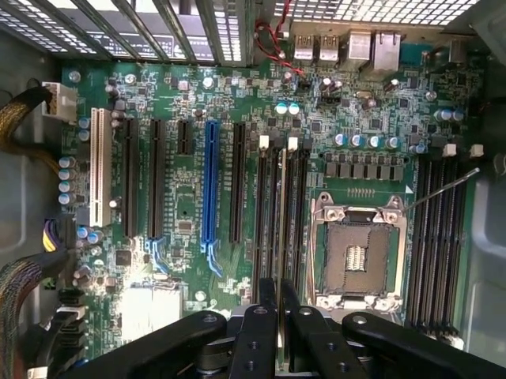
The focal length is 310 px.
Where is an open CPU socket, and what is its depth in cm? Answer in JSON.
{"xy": [357, 256], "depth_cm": 24.2}
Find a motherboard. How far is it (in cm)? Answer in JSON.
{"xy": [183, 118], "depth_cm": 23.5}
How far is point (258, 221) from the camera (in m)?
0.24
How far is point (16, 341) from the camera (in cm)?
16.9
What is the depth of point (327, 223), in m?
0.24
